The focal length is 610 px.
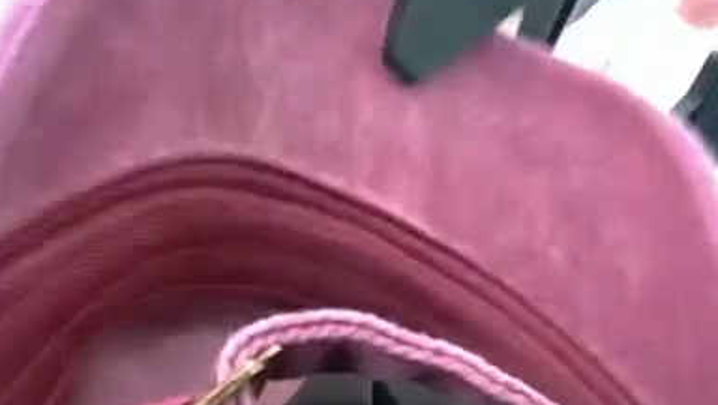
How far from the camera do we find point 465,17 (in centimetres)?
15.2

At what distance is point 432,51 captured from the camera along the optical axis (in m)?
0.147

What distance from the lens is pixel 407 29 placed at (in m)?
0.143

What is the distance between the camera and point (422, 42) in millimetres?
146

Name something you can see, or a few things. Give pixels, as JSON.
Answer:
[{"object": "adjusting strap", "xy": [332, 338]}]

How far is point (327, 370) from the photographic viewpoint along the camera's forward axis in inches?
3.52
